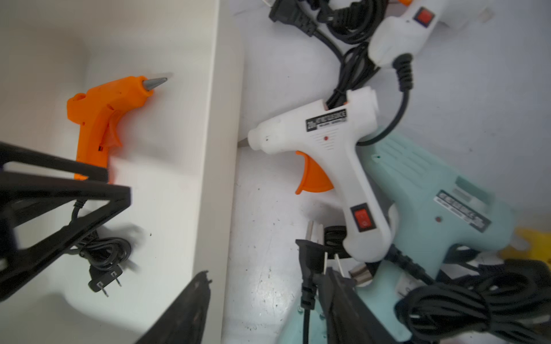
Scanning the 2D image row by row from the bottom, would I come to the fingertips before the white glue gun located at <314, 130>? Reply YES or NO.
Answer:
YES.
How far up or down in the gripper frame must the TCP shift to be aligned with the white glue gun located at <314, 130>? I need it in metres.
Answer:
Move the gripper 0.049m up.
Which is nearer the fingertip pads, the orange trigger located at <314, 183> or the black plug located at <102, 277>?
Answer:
closer: the orange trigger
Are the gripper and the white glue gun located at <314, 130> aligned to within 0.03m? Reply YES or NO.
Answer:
NO
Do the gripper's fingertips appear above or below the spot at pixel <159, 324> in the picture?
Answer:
In the picture, the gripper's fingertips are above the spot at pixel <159, 324>.
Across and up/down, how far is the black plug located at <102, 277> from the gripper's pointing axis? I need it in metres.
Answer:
Shift 0.176m left and 0.095m down.
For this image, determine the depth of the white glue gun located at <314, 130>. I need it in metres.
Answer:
Maybe 0.144m.
